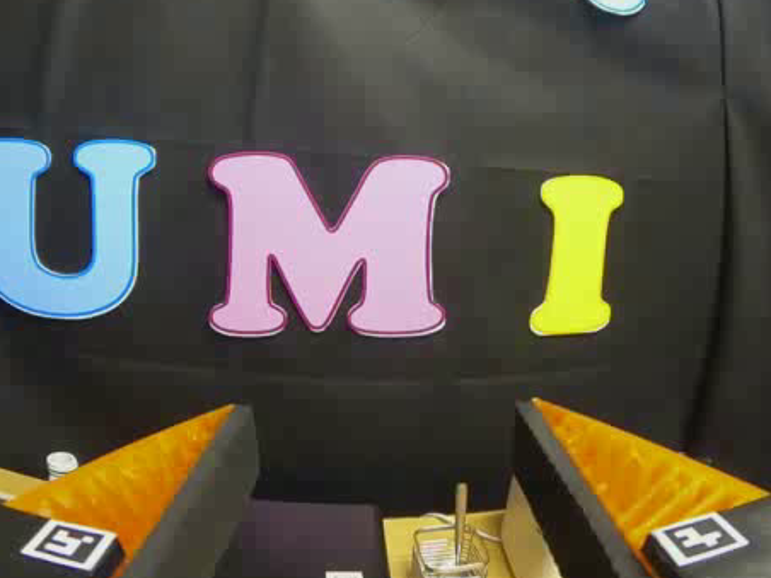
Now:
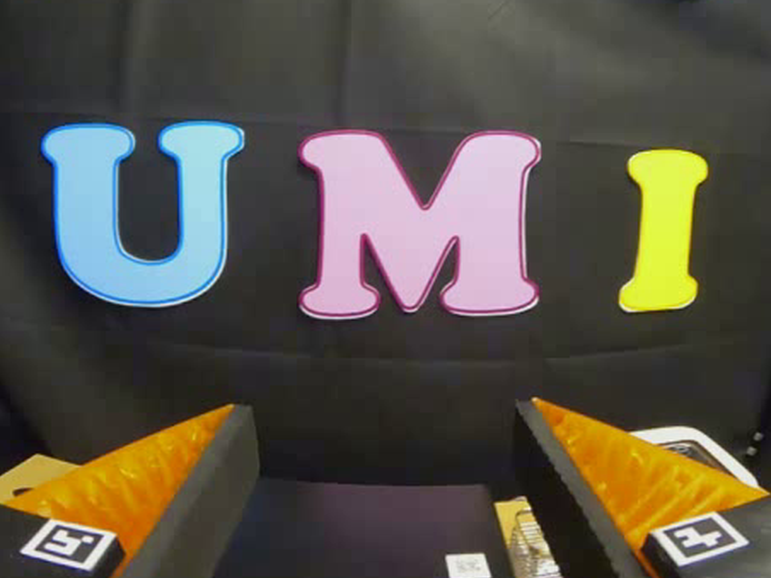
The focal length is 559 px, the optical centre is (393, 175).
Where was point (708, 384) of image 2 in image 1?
[625, 407]
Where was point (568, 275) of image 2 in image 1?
[477, 298]
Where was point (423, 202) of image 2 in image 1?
[331, 224]
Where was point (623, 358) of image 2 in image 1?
[536, 381]
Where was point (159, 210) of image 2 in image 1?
[73, 225]
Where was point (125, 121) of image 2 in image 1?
[42, 137]
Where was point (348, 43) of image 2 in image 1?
[262, 63]
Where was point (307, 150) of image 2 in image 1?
[217, 171]
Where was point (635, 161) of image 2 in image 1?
[548, 186]
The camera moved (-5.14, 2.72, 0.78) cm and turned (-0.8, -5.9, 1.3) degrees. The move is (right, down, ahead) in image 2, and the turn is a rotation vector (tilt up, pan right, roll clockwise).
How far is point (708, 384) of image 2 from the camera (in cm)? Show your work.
In image 1: (625, 407)
Lens distortion: too large to triangulate
Estimated depth ~ 83.4 cm
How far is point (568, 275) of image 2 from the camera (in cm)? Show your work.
In image 1: (477, 298)
Lens distortion: too large to triangulate
Estimated depth ~ 82.8 cm
